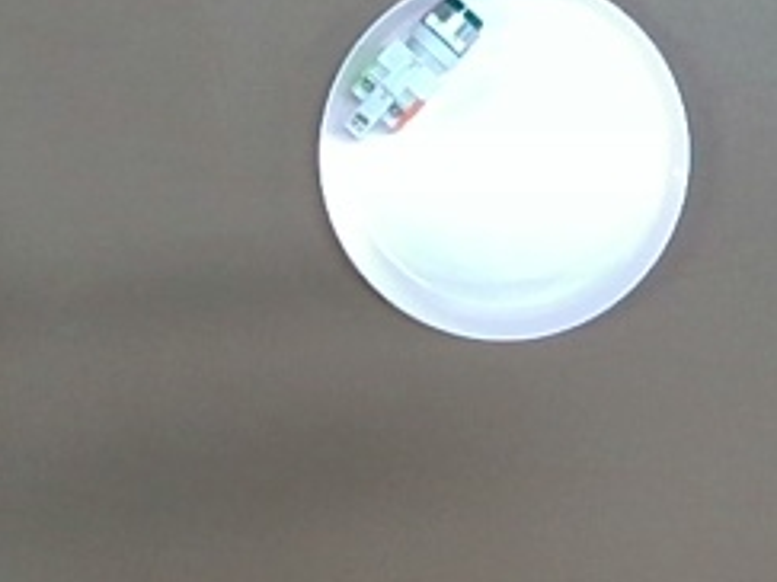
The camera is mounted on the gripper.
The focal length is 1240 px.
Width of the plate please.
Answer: approximately 18.5 cm
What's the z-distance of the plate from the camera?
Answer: approximately 63.0 cm
